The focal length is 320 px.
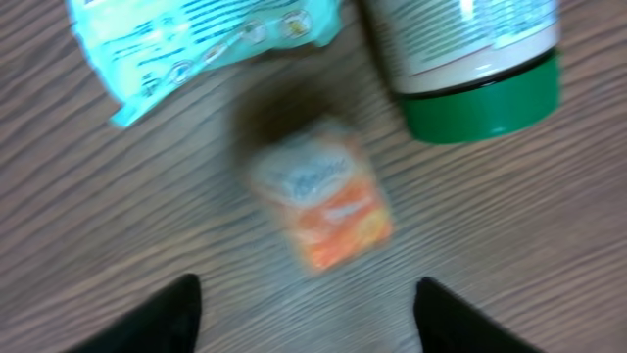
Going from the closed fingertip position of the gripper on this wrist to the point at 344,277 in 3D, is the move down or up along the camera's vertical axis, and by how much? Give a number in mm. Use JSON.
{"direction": "down", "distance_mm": 35}

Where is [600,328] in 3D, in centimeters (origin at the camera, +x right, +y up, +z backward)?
(23.6, -12.5, -25.8)

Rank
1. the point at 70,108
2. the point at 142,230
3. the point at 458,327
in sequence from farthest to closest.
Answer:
the point at 142,230 > the point at 70,108 > the point at 458,327

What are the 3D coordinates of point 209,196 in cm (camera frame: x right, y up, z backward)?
(-6.0, -1.3, -18.8)

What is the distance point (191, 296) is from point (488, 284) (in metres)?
0.22

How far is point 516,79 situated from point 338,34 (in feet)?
0.28

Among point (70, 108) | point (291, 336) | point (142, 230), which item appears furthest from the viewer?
point (291, 336)

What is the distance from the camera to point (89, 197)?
181 mm

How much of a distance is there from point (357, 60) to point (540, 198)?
155 millimetres

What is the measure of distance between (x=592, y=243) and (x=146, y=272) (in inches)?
12.16

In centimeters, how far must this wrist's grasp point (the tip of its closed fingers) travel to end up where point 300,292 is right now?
13.2

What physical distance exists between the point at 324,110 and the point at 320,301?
132 millimetres

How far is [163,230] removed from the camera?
19.3 cm

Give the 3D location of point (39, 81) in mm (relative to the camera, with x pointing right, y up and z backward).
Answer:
(-137, 47, -159)

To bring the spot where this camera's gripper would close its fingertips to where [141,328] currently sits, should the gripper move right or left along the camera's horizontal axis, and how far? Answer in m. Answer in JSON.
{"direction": "left", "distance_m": 0.033}

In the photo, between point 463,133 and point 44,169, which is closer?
point 463,133

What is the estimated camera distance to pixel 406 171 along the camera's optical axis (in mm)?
194

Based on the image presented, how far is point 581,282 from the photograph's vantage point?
239mm

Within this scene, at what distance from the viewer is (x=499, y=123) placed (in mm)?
127

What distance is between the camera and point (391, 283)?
223 millimetres

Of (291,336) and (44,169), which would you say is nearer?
(44,169)

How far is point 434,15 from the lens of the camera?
4.65 inches

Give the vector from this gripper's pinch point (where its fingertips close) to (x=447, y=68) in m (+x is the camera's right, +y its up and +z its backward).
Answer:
(0.054, 0.077, -0.030)

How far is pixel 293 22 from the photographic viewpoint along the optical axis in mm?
153

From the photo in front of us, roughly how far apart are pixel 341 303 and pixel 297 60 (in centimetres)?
16.4

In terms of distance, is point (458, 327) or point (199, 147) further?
point (199, 147)

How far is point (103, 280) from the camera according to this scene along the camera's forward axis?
0.658ft
